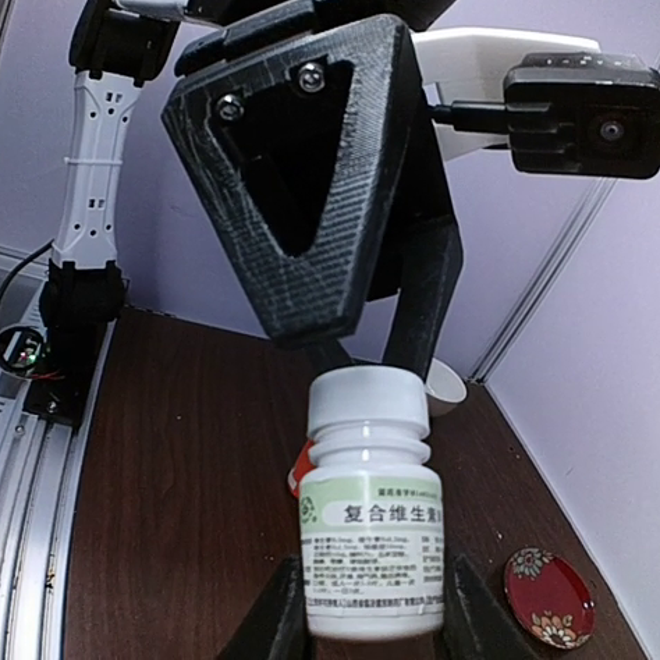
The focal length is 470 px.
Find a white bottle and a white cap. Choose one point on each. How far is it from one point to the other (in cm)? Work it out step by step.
White bottle: pixel (371, 513), depth ≈ 7.6 cm
White cap: pixel (358, 394), depth ≈ 8.9 cm
Gap across the image ≈ 1.9 cm
Depth gap = 8.9 - 7.6 = 1.3 cm
Straight-line distance = sqrt(gap across the image^2 + depth gap^2) = sqrt(1.9^2 + 1.3^2) = 2.3 cm
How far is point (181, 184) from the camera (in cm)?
61.5
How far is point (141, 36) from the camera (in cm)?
34.8
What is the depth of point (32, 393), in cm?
42.2
